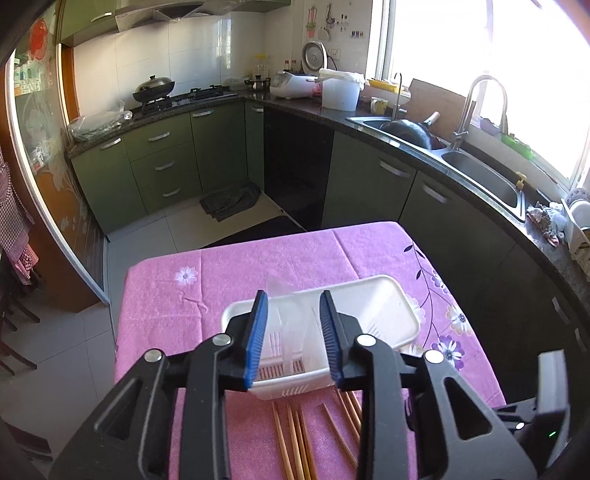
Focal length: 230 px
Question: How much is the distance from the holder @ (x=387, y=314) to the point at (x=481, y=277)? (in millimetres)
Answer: Measured point to point, the holder @ (x=387, y=314) and the point at (x=481, y=277) are 655 millimetres apart.

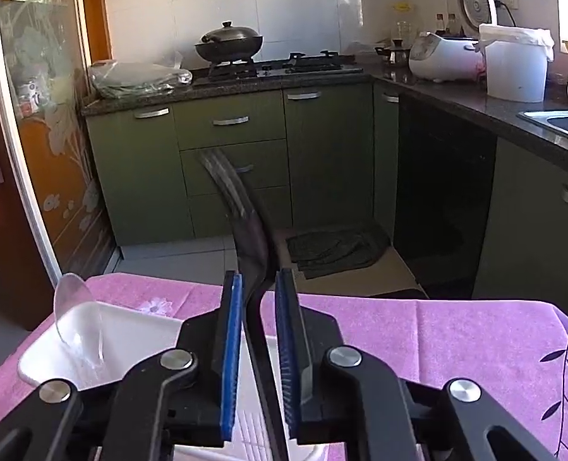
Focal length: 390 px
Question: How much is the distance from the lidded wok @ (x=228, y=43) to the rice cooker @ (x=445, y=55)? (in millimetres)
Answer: Measured point to point, the lidded wok @ (x=228, y=43) and the rice cooker @ (x=445, y=55) are 938 millimetres apart.

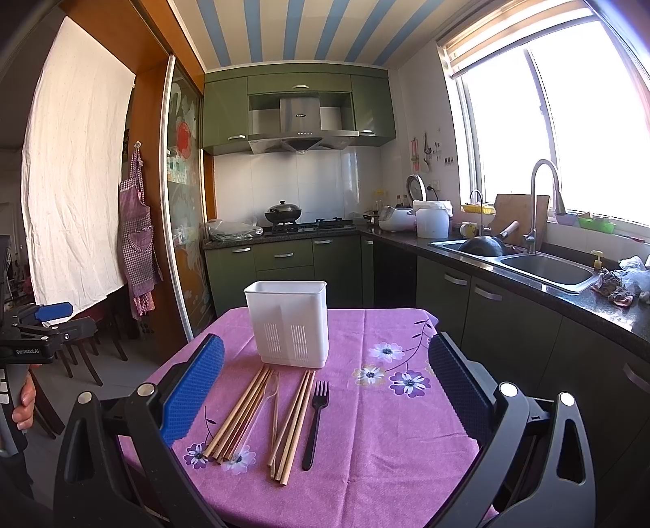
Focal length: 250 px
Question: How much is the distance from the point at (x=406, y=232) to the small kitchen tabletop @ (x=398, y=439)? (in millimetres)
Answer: Measured point to point, the point at (x=406, y=232) and the small kitchen tabletop @ (x=398, y=439) are 1555 millimetres apart.

